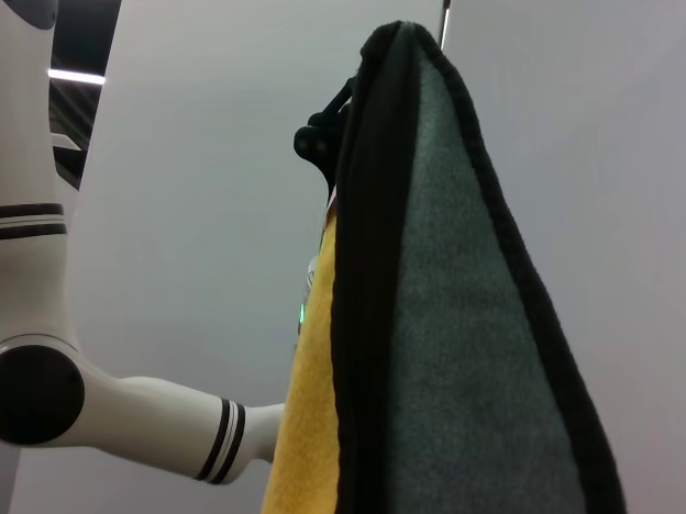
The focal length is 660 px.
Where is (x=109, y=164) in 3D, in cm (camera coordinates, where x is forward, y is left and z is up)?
(76.3, 26.5, 10.6)

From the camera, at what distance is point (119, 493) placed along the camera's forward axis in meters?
0.675

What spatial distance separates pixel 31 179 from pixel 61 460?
373 mm

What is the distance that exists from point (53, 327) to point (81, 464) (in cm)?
30.5

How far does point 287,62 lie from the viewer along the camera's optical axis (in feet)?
2.570

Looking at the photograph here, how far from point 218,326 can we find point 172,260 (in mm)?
90

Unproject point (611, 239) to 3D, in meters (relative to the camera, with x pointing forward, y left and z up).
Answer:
(0.726, -0.292, 0.019)

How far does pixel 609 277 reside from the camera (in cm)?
71.9

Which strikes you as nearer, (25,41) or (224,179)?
(25,41)

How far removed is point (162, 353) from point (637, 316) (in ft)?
1.659

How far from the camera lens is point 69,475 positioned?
677 millimetres

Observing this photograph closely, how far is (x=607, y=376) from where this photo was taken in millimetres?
702

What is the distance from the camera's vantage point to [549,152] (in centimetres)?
74.2

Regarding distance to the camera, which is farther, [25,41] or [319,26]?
[319,26]

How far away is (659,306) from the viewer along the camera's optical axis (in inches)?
28.23

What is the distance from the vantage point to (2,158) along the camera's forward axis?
0.408 metres

